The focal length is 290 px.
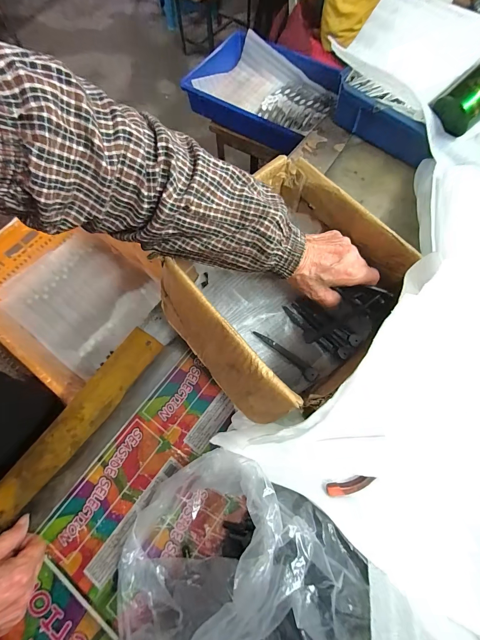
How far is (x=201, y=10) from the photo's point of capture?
1.780m

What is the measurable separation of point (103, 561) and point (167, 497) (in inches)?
4.25

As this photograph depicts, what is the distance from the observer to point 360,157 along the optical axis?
56.0 centimetres

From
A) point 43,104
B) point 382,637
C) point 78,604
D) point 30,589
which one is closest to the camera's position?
point 43,104

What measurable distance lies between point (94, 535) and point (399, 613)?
33.4cm

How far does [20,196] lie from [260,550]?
33.0cm

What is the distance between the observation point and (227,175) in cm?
26.8

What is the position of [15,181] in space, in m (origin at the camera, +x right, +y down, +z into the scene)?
(-0.146, -0.090, 0.190)

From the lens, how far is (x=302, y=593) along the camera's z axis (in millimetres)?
253

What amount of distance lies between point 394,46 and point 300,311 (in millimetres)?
541

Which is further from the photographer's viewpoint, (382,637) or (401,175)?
(401,175)

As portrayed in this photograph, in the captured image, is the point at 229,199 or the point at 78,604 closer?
the point at 229,199

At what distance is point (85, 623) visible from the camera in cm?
32.8

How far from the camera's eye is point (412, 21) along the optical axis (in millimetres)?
503

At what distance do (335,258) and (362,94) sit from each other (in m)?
0.413

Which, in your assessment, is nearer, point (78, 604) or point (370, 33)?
point (78, 604)

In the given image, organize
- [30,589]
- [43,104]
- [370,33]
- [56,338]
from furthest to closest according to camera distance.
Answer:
[56,338]
[370,33]
[30,589]
[43,104]

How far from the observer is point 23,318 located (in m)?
0.769

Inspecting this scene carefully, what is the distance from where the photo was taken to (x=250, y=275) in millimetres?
400

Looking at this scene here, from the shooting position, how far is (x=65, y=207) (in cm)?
22.5

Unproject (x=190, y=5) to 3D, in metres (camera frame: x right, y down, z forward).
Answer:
(-0.308, -1.965, 1.823)

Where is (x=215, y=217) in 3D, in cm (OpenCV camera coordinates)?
(-2.3, -9.7, 27.5)

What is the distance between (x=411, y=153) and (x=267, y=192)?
40.0 cm
